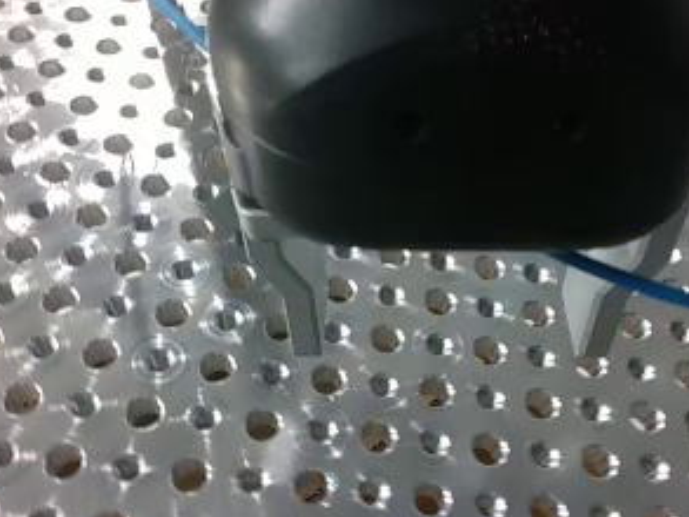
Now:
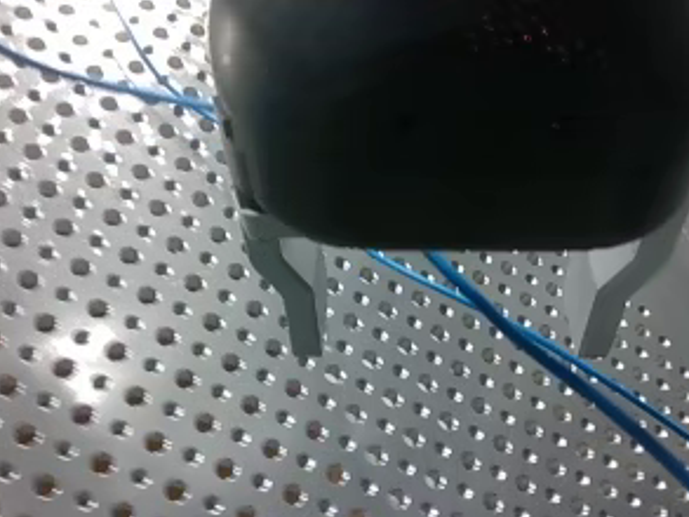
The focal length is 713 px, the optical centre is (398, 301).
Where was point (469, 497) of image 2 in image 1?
out of view
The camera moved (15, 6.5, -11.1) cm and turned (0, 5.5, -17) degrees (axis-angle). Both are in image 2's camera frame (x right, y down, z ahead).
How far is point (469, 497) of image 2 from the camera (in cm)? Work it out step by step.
Same point in image 1: out of view, so can't triangulate
Estimated depth: about 31.4 cm
